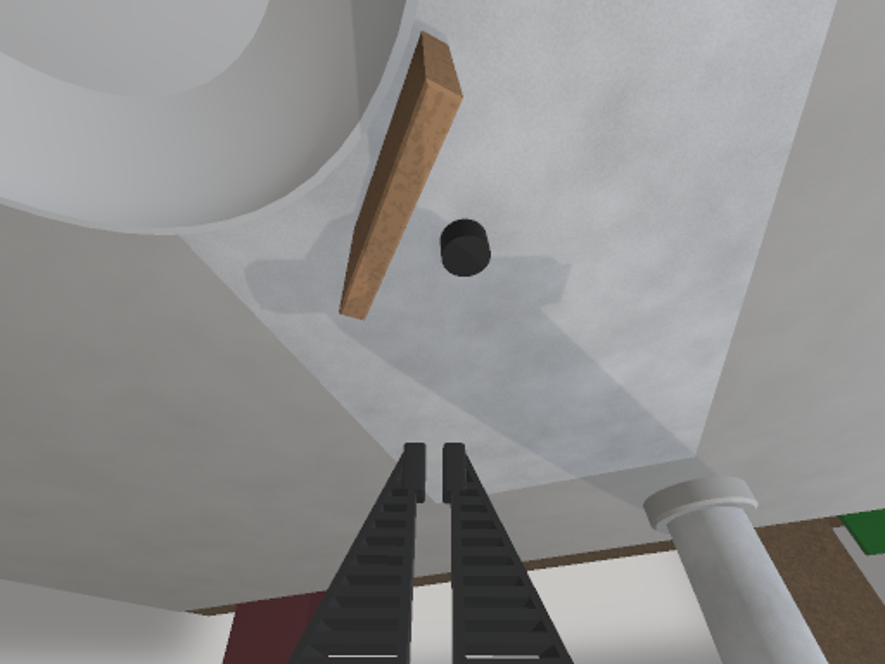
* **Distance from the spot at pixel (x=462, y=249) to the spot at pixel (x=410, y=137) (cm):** 6.5
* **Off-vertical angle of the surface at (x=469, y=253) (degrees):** 90
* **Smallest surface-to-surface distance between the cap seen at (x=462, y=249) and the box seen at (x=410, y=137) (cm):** 2.3
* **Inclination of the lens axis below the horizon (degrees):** 44
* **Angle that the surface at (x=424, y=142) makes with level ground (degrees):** 0
